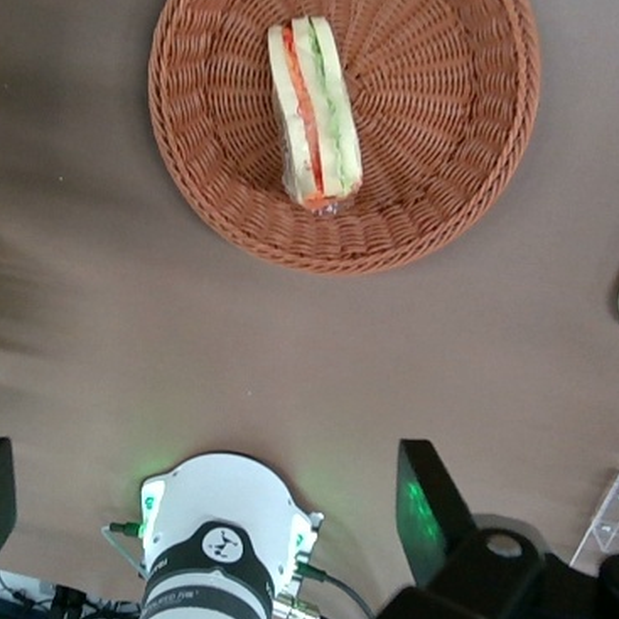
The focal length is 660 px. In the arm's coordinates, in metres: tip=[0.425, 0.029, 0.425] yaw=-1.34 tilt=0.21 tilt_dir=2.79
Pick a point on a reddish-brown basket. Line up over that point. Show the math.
Reddish-brown basket: pixel (425, 4)
Spot straight below the gripper: (291, 162)
Gap right in the image ≈ 0.097 m
Gap up in the image ≈ 0.104 m
Image right, in the arm's axes = (cos(yaw), sin(yaw)) = (cos(-1.34), sin(-1.34)) = (0.229, -0.973)
Image up, in the arm's axes = (-sin(yaw), cos(yaw)) = (0.973, 0.229)
Move = gap right × image right + gap up × image up = 0.097 × (0.229, -0.973) + 0.104 × (0.973, 0.229) = (0.123, -0.071) m
Goal = tip + move = (0.425, 0.029) + (0.123, -0.071) = (0.548, -0.042) m
Length of the move = √(0.123² + (-0.071)²) = 0.142 m
Lined up before moving (within 0.02 m)? 0.142 ≥ 0.02, so no
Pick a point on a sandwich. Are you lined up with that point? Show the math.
Sandwich: pixel (324, 171)
Spot straight below the gripper: (291, 162)
Gap right in the image ≈ 0.024 m
Gap up in the image ≈ -0.005 m
Image right, in the arm's axes = (cos(yaw), sin(yaw)) = (cos(-1.34), sin(-1.34)) = (0.229, -0.973)
Image up, in the arm's axes = (-sin(yaw), cos(yaw)) = (0.973, 0.229)
Move = gap right × image right + gap up × image up = 0.024 × (0.229, -0.973) + (-0.005) × (0.973, 0.229) = (0.001, -0.024) m
Goal = tip + move = (0.425, 0.029) + (0.001, -0.024) = (0.426, 0.005) m
Length of the move = √(0.001² + (-0.024)²) = 0.024 m
Lined up (within 0.02 m)? 0.024 ≥ 0.02, so no
